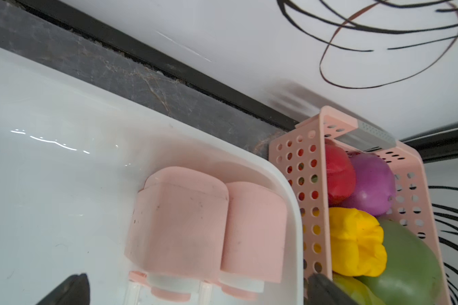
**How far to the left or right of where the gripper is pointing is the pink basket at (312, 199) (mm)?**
108 millimetres to the right or so.

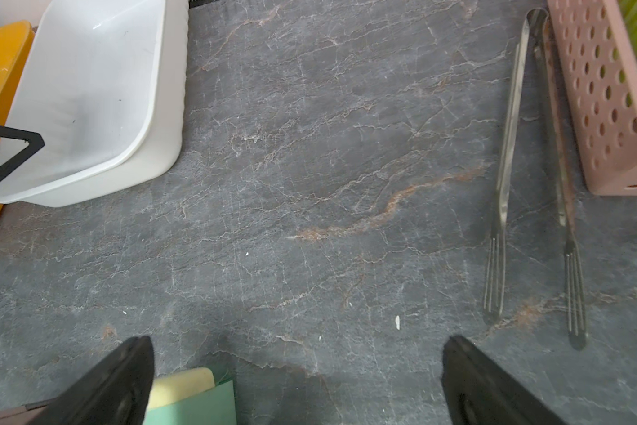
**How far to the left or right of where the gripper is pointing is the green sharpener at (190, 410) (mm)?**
69 millimetres to the left or so.

